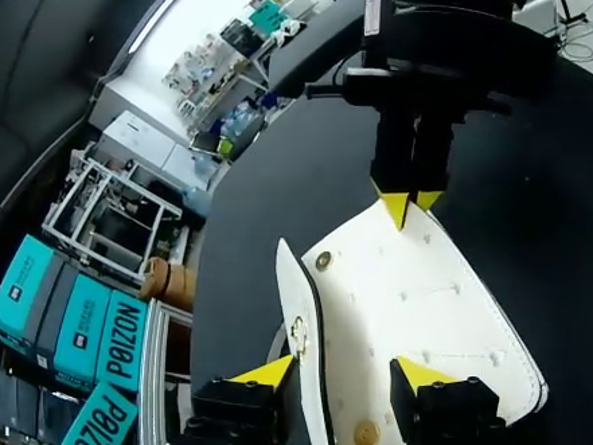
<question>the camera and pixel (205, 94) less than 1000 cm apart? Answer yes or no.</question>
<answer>Yes.</answer>
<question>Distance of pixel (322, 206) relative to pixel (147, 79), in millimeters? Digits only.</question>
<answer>5830</answer>
